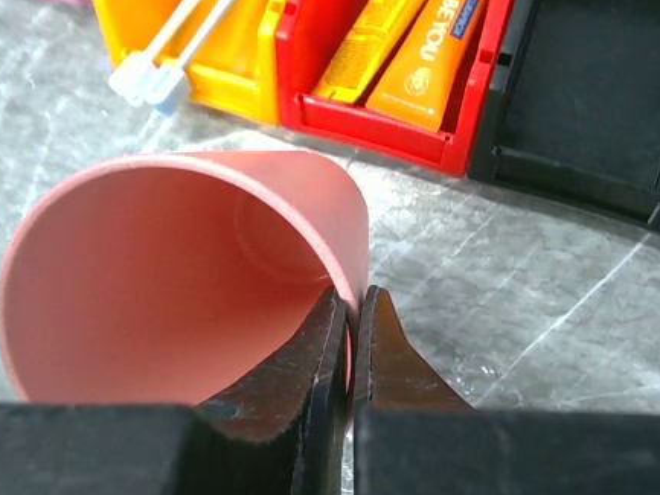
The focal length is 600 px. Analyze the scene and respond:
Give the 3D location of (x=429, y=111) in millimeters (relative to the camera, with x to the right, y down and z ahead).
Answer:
(58, -79, 342)

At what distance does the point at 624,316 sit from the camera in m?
0.347

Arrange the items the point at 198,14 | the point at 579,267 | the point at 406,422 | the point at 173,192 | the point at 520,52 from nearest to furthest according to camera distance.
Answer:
the point at 406,422, the point at 173,192, the point at 520,52, the point at 579,267, the point at 198,14

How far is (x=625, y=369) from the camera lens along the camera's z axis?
34.5cm

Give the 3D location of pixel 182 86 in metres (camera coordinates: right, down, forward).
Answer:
(-0.092, -0.101, 0.378)

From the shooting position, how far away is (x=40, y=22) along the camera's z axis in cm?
46.7

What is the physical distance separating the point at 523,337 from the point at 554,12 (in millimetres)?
207

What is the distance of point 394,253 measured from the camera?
0.385m

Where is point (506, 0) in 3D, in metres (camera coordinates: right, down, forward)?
(0.093, -0.130, 0.303)

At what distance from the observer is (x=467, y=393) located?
1.202 ft

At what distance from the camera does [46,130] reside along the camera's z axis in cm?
45.8

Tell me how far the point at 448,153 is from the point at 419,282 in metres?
0.087

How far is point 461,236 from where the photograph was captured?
0.375 meters

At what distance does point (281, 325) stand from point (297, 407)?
14.4 centimetres

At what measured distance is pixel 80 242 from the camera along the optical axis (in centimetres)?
15.8

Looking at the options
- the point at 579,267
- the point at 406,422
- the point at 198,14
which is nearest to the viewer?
the point at 406,422

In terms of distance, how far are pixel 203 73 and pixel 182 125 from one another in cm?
6.2

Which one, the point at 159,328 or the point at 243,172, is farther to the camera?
the point at 159,328

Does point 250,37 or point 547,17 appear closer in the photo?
point 547,17

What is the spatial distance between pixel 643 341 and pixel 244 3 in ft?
1.124

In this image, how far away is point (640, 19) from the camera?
1.164ft

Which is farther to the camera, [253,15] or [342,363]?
[253,15]

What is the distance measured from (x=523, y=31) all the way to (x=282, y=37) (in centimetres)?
13.0
